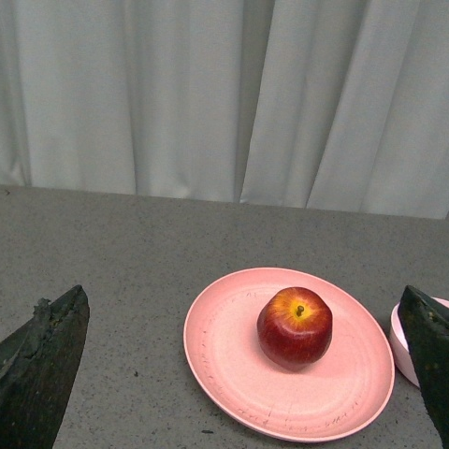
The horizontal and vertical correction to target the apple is 0.082 m right and 0.199 m down.
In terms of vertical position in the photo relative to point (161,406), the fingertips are further up.
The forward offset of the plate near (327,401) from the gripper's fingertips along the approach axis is 0.161 m.
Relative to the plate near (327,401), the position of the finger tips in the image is higher.
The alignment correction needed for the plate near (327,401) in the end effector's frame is 0.115 m right and 0.274 m down.
